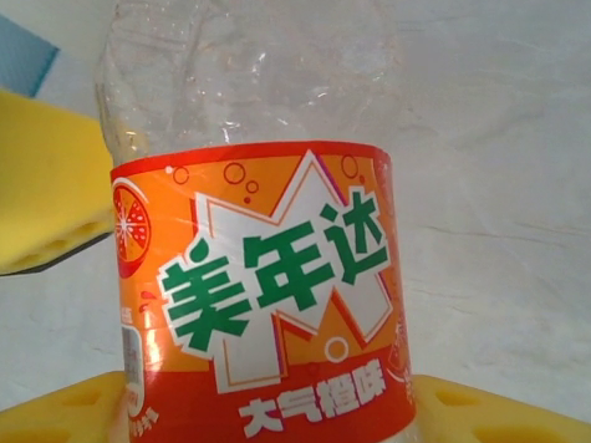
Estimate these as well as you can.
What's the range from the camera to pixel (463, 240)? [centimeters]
23.5

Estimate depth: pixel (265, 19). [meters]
0.085

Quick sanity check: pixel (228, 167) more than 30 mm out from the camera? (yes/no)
Yes.

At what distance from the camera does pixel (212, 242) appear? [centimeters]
6.4

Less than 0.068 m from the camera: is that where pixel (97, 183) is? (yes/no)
No.

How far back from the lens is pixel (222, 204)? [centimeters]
6.4

